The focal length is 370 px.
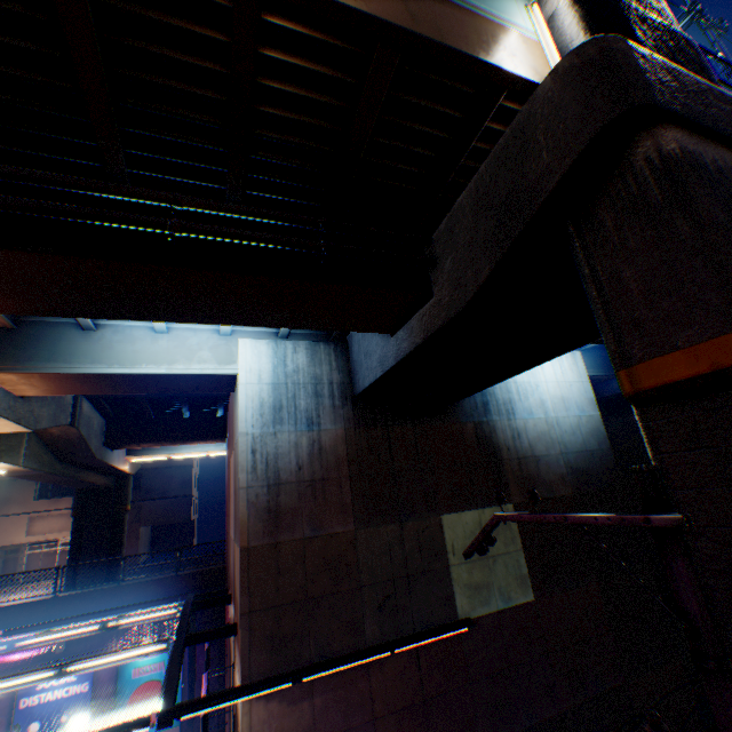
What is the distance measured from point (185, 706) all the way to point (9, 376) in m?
8.77

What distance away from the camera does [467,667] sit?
10648mm

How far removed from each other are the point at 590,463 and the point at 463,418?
6212 millimetres

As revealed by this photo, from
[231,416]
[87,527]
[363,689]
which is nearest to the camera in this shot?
[363,689]

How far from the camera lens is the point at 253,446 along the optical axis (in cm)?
1060

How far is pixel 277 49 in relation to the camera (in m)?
4.88

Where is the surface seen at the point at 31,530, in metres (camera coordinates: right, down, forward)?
(-29.85, 14.64, 32.66)

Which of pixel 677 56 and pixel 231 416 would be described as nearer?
pixel 677 56

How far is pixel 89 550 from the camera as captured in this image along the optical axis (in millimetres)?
24547

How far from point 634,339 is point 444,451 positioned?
29.2 ft

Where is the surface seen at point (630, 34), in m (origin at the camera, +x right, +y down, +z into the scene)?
(3.81, -4.76, 5.27)

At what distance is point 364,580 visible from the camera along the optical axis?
10.4m

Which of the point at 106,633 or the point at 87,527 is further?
the point at 87,527

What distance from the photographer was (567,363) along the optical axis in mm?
16719

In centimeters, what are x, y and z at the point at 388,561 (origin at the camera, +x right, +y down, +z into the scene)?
(66, 579, 1087)

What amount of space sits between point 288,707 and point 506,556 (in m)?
7.66

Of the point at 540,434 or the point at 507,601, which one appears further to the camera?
the point at 540,434

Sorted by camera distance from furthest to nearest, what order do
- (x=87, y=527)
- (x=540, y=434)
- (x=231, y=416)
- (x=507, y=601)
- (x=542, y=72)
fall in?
(x=87, y=527)
(x=231, y=416)
(x=540, y=434)
(x=507, y=601)
(x=542, y=72)

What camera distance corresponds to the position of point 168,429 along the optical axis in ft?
65.5

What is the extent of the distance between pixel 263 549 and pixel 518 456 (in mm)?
9590

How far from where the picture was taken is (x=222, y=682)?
698 inches

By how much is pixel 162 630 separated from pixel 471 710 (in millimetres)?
14969

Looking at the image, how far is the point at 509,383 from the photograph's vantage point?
1501 cm
